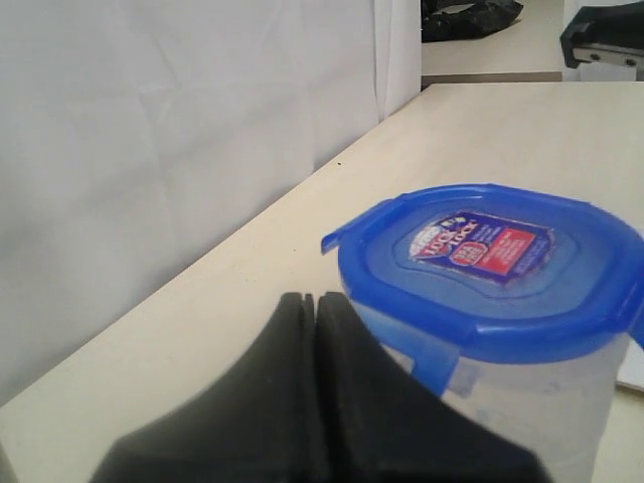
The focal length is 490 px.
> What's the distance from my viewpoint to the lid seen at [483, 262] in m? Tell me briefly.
Approximately 0.143 meters.
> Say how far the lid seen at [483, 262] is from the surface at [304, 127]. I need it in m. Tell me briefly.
About 0.554 meters apart.
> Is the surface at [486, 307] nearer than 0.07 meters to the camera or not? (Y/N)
N
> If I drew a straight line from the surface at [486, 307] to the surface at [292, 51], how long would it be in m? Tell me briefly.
About 0.556 meters, straight-line.
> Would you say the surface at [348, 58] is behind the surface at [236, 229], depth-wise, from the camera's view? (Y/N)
Y
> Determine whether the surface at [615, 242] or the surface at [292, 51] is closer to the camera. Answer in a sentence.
That would be the surface at [615, 242].
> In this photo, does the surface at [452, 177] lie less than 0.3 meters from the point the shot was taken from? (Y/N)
N
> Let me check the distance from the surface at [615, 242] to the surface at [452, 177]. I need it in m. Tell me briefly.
Around 0.484 meters.
